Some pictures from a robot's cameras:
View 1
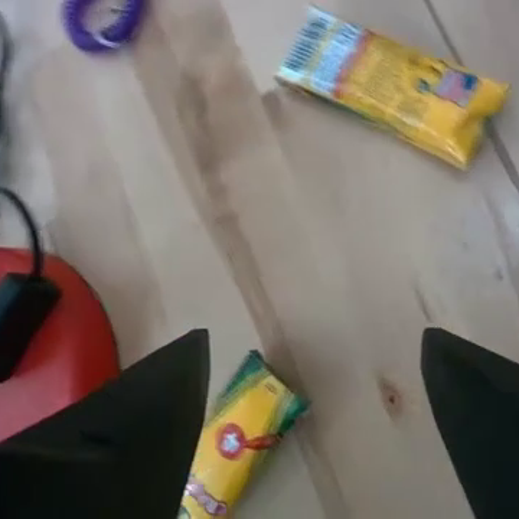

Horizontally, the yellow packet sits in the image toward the right.
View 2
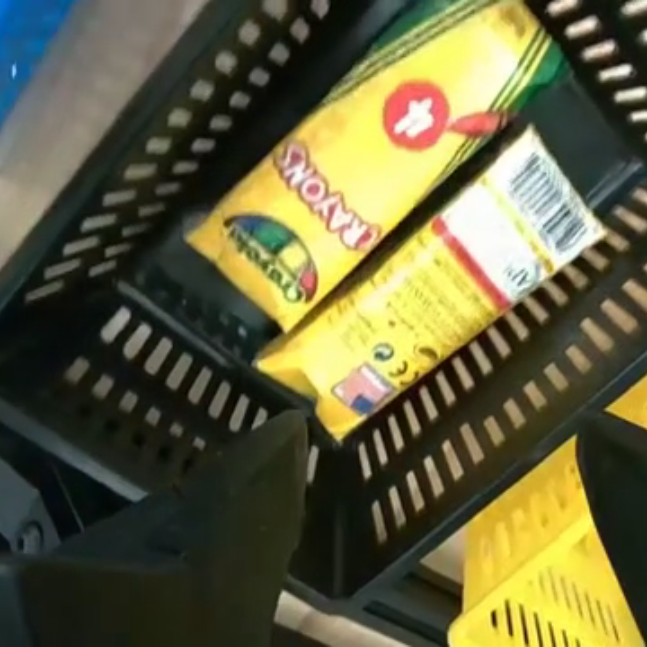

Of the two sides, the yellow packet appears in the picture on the right.
